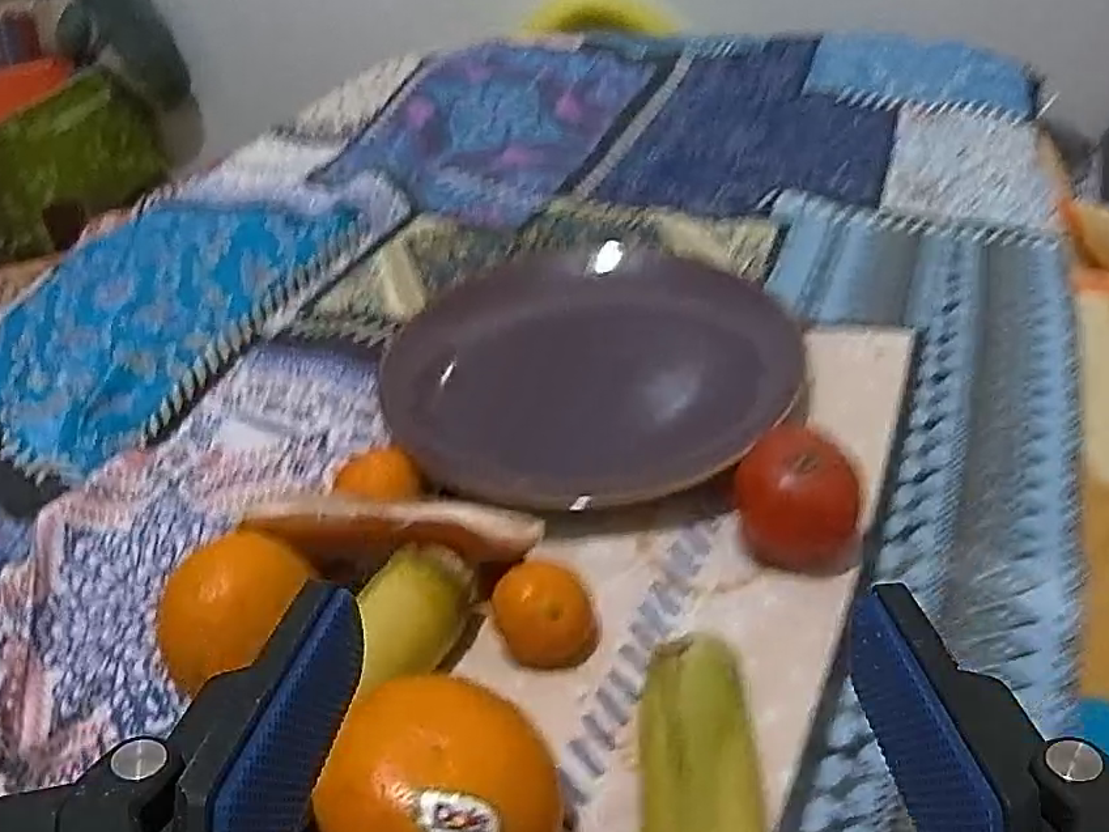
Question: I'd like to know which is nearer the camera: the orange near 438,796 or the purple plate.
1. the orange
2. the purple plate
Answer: 1

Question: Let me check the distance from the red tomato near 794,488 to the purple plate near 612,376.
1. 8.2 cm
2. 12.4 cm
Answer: 2

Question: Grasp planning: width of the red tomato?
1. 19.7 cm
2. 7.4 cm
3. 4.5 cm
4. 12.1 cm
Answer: 3

